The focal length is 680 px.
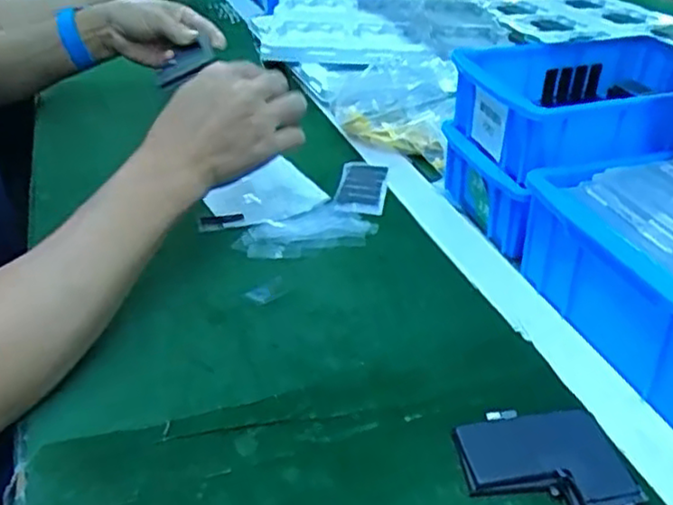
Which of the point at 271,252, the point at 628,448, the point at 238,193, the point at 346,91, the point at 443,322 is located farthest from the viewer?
the point at 346,91

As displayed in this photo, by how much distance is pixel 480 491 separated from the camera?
1.105 ft

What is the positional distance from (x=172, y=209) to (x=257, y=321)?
3.59 inches

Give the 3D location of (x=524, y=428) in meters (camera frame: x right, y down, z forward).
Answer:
(0.100, 0.093, 0.364)

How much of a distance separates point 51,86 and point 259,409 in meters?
0.554

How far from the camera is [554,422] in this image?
0.367 meters

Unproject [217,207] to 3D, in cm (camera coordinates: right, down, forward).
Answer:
(-10.1, -3.9, 58.3)

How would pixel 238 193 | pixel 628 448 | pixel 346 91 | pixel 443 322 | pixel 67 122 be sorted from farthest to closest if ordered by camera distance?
pixel 67 122, pixel 346 91, pixel 238 193, pixel 443 322, pixel 628 448

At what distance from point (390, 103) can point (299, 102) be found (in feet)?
0.625

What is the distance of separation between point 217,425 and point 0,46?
585mm

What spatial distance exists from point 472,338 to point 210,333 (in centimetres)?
16.6

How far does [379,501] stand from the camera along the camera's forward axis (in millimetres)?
335

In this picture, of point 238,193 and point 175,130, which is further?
point 238,193

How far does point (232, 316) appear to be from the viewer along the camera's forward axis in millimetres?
457

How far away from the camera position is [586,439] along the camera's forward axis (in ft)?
1.165

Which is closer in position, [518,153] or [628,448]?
[628,448]

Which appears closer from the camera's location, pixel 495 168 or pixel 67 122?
pixel 495 168

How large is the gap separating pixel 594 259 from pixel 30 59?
0.652 m

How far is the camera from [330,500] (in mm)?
336

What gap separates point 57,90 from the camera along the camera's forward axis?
78.1cm

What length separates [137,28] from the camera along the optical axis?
72.2 cm

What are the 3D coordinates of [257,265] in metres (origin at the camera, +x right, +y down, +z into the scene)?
(-0.058, 0.009, 0.509)

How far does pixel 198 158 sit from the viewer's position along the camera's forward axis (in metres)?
0.455
